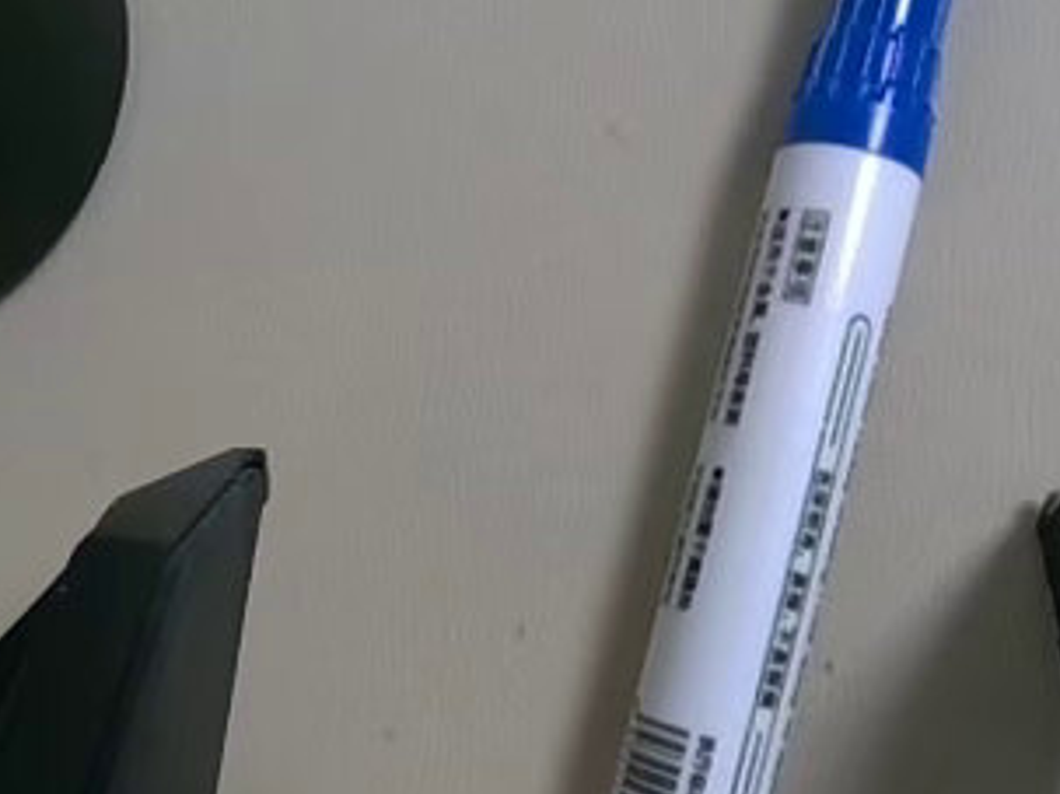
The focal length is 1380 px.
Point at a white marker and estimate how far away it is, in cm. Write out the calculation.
Pixel: (781, 480)
Endpoints: (702, 442), (848, 480)
Span in the image = √((848 - 702)² + (480 - 442)²) = 151 px
Actual span ≈ 1.4 cm
Distance from the camera = focal length × actual span / span in the image = 1380 × 1.4 / 151 = 12.8 cm
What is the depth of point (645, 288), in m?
0.14
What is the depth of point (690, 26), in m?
0.14
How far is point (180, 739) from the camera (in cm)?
10.0
